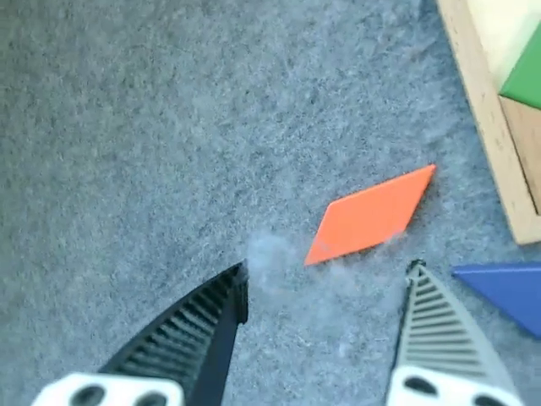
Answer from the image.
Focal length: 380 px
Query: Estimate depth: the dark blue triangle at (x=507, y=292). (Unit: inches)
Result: About 6.0 inches.
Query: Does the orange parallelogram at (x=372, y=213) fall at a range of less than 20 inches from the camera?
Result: Yes.
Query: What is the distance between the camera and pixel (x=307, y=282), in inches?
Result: About 7.7 inches.
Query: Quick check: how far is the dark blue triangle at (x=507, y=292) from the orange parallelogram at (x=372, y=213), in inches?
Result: About 2.4 inches.
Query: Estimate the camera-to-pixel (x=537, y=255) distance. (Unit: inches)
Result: About 6.0 inches.
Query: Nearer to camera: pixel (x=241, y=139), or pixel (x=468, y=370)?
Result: Pixel (x=468, y=370).
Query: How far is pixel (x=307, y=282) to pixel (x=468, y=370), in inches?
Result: About 4.8 inches.
